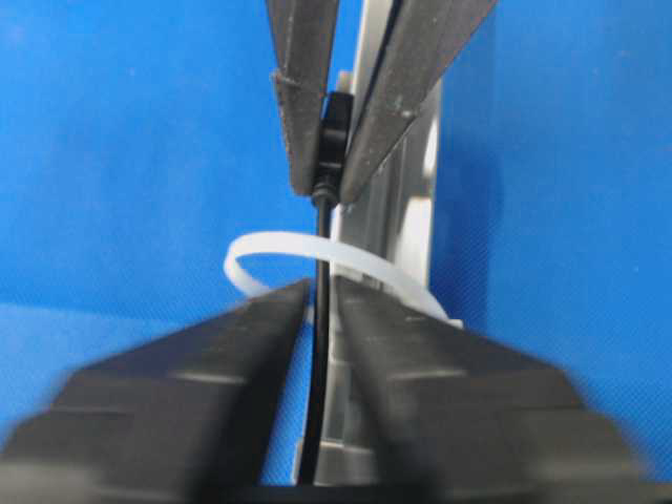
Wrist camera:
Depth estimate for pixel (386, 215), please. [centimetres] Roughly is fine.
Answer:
20 cm.
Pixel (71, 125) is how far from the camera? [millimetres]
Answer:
248 mm.
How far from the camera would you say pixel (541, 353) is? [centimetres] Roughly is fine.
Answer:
21 cm.
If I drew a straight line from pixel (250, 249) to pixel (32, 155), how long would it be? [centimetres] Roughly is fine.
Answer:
14 cm.
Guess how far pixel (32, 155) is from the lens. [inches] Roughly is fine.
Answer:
10 in.
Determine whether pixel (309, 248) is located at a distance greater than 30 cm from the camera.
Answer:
No.
